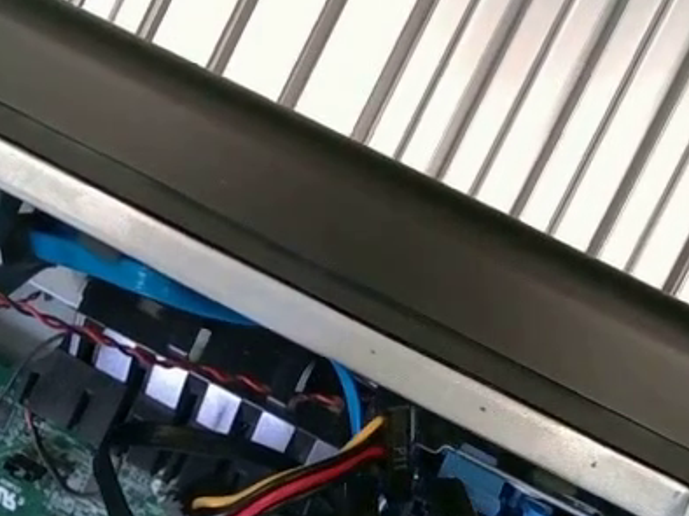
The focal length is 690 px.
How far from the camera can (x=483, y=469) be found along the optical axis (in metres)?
0.170

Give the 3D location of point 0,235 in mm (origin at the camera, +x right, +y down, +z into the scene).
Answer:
(-95, -6, 192)

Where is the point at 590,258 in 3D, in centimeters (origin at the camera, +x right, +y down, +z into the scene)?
(5.8, 0.0, 16.2)

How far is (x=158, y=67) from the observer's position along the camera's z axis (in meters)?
0.169

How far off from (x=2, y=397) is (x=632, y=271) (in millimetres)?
301

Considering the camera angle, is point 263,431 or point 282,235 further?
point 263,431

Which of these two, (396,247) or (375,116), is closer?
(396,247)

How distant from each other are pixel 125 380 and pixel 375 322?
0.400ft

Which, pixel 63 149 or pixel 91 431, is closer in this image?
pixel 63 149

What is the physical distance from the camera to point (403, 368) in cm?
15.7

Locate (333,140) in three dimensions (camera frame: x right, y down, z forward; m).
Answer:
(-0.003, -0.028, 0.166)

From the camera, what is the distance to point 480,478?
0.168 meters

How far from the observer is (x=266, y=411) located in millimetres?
229

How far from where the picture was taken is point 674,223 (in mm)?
322

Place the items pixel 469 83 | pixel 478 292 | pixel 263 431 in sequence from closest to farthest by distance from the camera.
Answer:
pixel 478 292 → pixel 263 431 → pixel 469 83

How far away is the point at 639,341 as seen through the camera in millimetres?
152

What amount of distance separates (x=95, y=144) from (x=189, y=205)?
2.7 cm

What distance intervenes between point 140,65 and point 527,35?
22.3 centimetres

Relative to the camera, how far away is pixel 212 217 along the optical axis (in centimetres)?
16.3

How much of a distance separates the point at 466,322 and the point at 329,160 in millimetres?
49

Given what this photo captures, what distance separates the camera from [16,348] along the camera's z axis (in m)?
0.334

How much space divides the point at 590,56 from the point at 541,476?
9.34 inches

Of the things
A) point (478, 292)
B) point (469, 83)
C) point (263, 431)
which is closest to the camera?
point (478, 292)
